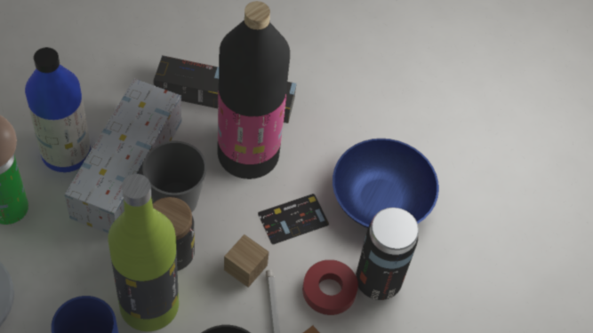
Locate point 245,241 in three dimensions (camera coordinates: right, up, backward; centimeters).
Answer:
(-6.6, -9.7, -138.7)

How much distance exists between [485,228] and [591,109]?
0.279 meters

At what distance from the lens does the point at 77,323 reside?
1317 millimetres

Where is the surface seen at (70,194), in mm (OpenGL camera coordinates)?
(-290, -35, -1376)

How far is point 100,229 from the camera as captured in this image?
142.1 cm

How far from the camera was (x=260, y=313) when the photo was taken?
1379mm

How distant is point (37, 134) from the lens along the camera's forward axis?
140.8 cm

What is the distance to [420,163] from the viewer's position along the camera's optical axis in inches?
58.25

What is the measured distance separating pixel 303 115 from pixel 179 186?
216 mm

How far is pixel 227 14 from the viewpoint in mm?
1635

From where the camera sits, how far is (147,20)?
161.7cm

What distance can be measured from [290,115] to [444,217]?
0.268 meters

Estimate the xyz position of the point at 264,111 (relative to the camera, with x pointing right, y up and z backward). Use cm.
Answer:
(-4.0, 7.0, -134.7)

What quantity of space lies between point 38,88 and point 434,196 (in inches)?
21.25

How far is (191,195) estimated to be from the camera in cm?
138.6

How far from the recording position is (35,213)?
1433 millimetres
